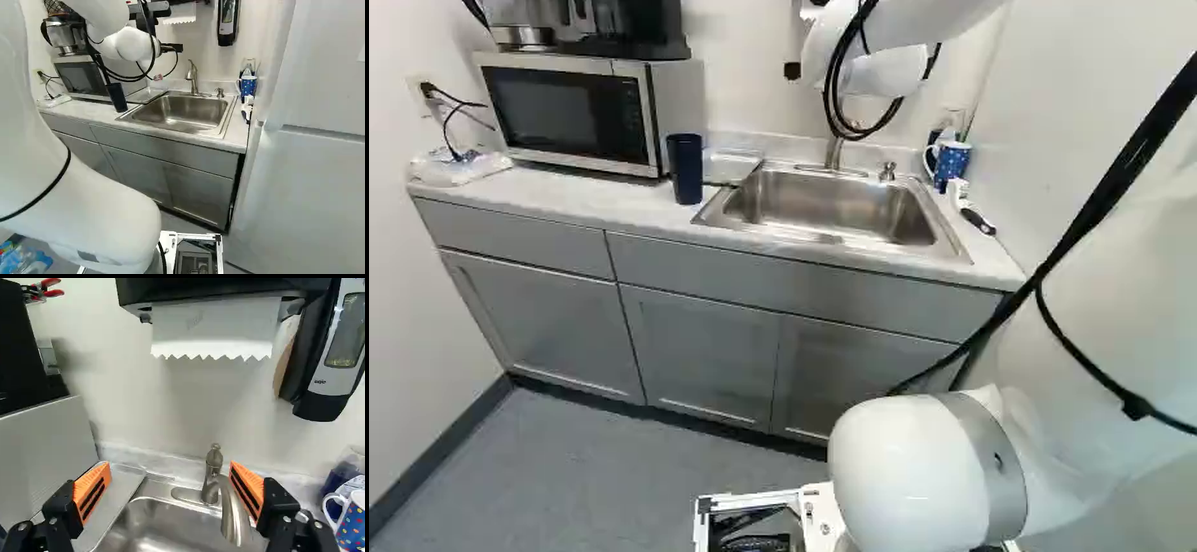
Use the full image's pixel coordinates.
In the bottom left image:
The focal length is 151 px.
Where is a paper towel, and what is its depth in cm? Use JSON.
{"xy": [213, 327], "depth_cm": 24.2}
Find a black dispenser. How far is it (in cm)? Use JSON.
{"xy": [213, 286], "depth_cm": 20.0}
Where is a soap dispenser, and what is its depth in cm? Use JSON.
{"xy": [328, 368], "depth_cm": 29.0}
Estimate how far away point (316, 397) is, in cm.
31.9
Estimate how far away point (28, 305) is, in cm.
43.1
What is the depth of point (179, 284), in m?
0.21
